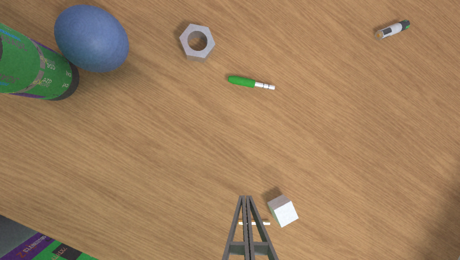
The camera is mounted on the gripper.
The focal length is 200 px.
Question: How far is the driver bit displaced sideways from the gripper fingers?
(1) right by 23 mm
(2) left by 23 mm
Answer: 1

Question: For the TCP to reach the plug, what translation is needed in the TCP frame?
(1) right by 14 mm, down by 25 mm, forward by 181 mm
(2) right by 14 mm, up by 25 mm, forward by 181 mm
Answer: 2

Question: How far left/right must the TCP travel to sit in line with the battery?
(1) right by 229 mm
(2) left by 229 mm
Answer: 1

